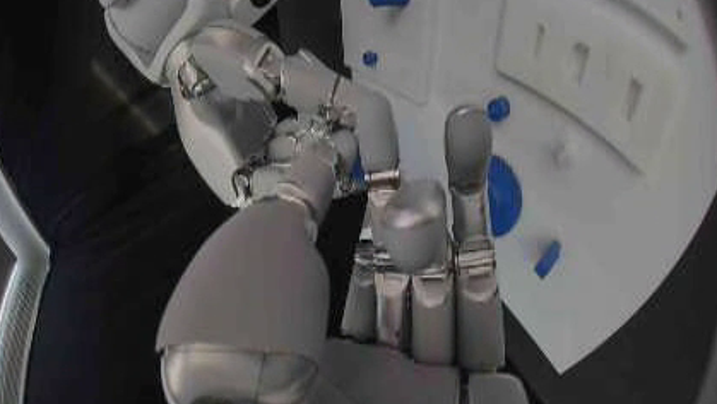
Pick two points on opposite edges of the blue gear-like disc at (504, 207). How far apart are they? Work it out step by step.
Actual size ≈ 4.7 cm
Opposite edges: (504, 160), (504, 235)
Size in the image = 235 − 160 = 75 px
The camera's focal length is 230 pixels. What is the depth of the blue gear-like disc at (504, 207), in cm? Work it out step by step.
Distance = focal length × actual size / size in the image = 230 × 4.7 / 75 = 14.4 cm
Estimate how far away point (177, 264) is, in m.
0.762
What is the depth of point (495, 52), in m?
0.125
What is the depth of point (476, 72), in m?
0.144
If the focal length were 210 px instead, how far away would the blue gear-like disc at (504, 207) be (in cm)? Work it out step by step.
Distance = focal length × actual size / size in the image = 210 × 4.7 / 75 = 13.2 cm
